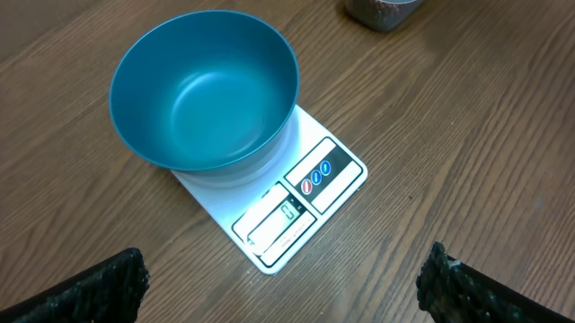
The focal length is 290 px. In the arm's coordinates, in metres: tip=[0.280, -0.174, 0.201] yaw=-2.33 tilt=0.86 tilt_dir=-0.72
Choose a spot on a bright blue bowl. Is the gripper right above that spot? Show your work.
Bright blue bowl: at (204, 91)
Spot straight below the gripper: (296, 280)
Offset right in the picture ≈ -0.100 m
Offset up in the picture ≈ 0.194 m
Picture right, in the arm's axes = (cos(yaw), sin(yaw)) = (cos(-2.33), sin(-2.33)) = (-0.688, -0.725)
Picture up, in the arm's axes = (-sin(yaw), cos(yaw)) = (0.725, -0.688)
Move = offset right * picture right + offset up * picture up = -0.100 * (-0.688, -0.725) + 0.194 * (0.725, -0.688) = (0.209, -0.061) m
Target = tip + move = (0.280, -0.174) + (0.209, -0.061) = (0.489, -0.235) m
Length of the move = sqrt(0.209^2 + (-0.061)^2) = 0.218 m
Lined up (within 0.02 m)? 0.218 >= 0.02, so no
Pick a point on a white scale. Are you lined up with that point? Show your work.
White scale: at (272, 201)
Spot straight below the gripper: (296, 280)
Offset right in the picture ≈ -0.024 m
Offset up in the picture ≈ 0.074 m
Picture right, in the arm's axes = (cos(yaw), sin(yaw)) = (cos(-2.33), sin(-2.33)) = (-0.688, -0.725)
Picture up, in the arm's axes = (-sin(yaw), cos(yaw)) = (0.725, -0.688)
Move = offset right * picture right + offset up * picture up = -0.024 * (-0.688, -0.725) + 0.074 * (0.725, -0.688) = (0.070, -0.034) m
Target = tip + move = (0.280, -0.174) + (0.070, -0.034) = (0.350, -0.208) m
Length of the move = sqrt(0.070^2 + (-0.034)^2) = 0.078 m
Lined up (within 0.02 m)? 0.078 >= 0.02, so no
